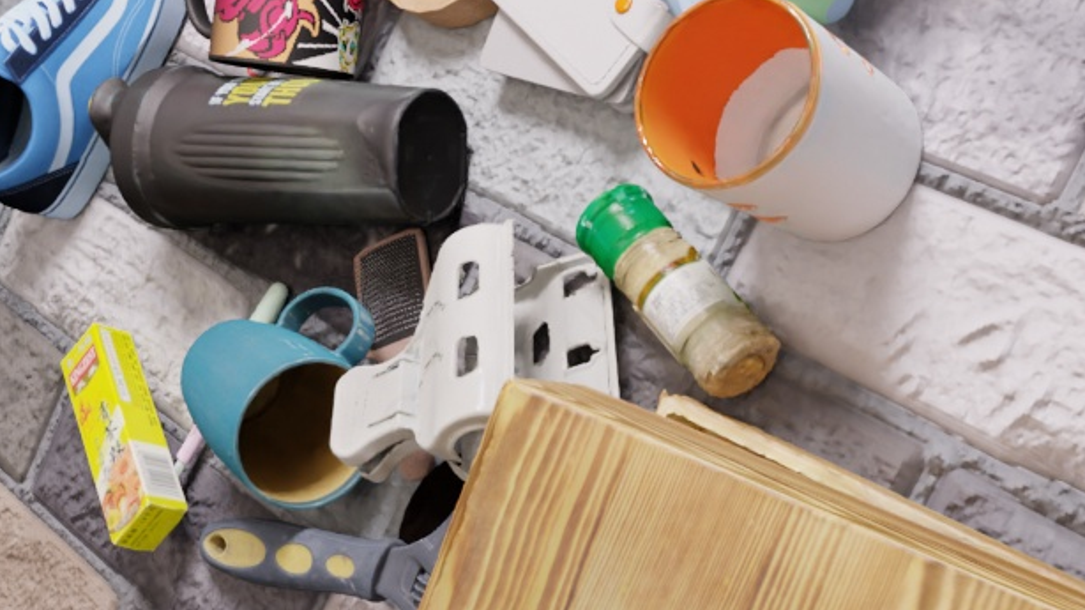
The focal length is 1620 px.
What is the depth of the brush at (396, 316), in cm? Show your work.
Edges: (410, 229), (410, 477)
Real span across the line of sight: about 13.1 cm
Span in pixels = 477 - 229 = 248 px
Depth = focal length * real span / span in pixels = 1620 * 13.1 / 248 = 85.6 cm
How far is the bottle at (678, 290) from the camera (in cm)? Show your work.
Edges: (593, 200), (759, 385)
Real span across the line of sight: about 11.3 cm
Span in pixels = sqrt((759 - 593)^2 + (385 - 200)^2) = 249 px
Depth = focal length * real span / span in pixels = 1620 * 11.3 / 249 = 73.5 cm
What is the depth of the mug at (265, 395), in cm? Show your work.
Edges: (276, 283), (277, 506)
Real span across the line of sight: about 11.9 cm
Span in pixels = sqrt((277 - 276)^2 + (506 - 283)^2) = 223 px
Depth = focal length * real span / span in pixels = 1620 * 11.9 / 223 = 86.4 cm
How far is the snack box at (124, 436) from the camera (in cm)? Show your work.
Edges: (88, 325), (157, 548)
Real span across the line of sight: about 13.8 cm
Span in pixels = sqrt((157 - 88)^2 + (548 - 325)^2) = 233 px
Depth = focal length * real span / span in pixels = 1620 * 13.8 / 233 = 95.9 cm
